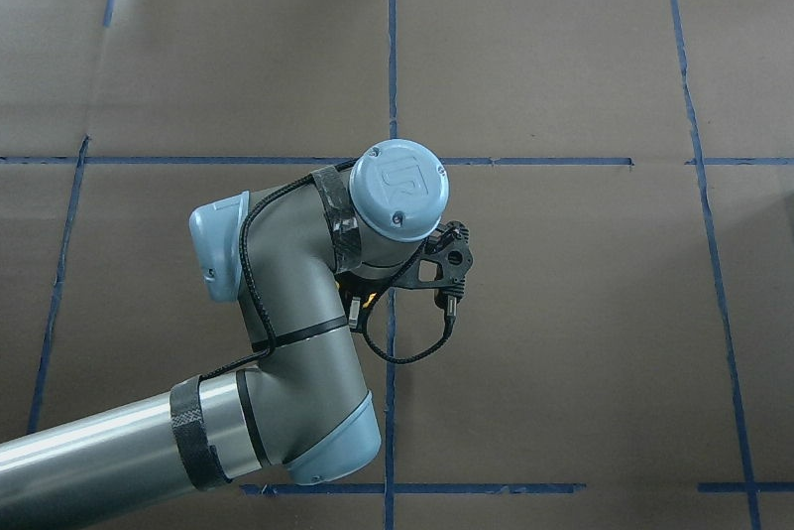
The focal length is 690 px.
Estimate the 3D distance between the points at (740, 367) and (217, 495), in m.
0.610
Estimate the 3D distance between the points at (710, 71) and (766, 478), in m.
0.526
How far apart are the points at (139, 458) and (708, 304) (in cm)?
65.6
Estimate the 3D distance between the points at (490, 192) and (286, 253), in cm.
43.7
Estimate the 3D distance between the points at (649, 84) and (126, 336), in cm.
74.7
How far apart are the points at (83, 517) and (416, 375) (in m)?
0.402
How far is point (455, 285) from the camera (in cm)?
67.2
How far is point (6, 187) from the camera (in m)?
0.885
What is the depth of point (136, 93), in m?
0.930
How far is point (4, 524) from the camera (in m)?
0.457
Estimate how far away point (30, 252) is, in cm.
85.2
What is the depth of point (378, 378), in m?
0.796
